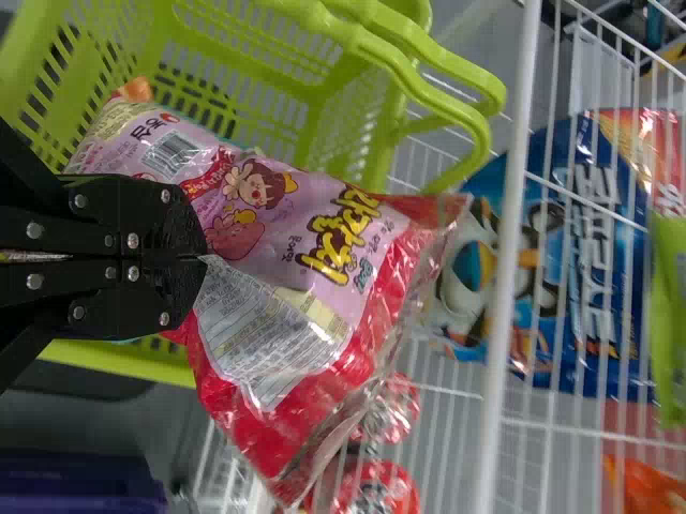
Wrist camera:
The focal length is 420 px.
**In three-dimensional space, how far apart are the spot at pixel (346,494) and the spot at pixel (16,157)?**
Roughly 56.5 centimetres

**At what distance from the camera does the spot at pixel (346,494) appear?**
Roughly 54.5 centimetres

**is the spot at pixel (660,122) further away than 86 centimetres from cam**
No

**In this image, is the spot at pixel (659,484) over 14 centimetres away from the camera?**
Yes

